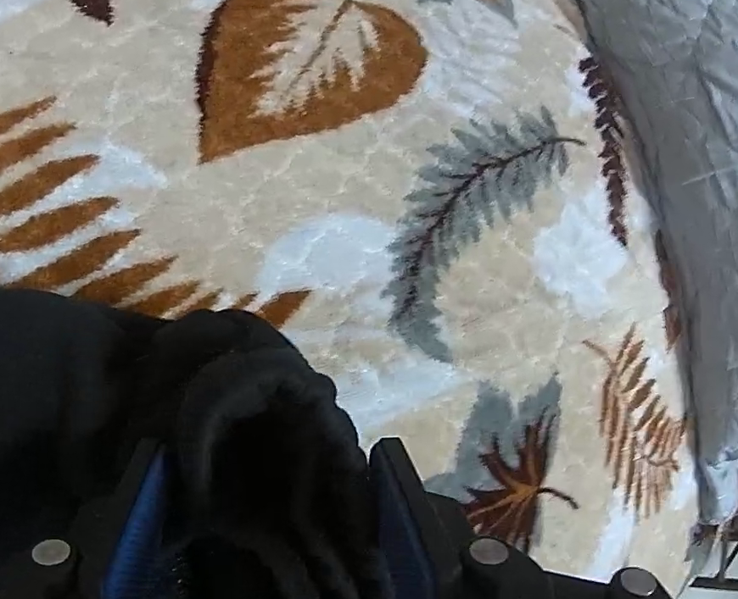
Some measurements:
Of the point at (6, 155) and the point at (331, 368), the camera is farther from the point at (331, 368).
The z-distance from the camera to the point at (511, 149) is 318 mm.
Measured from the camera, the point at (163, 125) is 196 mm away.
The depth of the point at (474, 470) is 254 mm.
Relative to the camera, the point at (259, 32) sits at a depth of 232 mm.
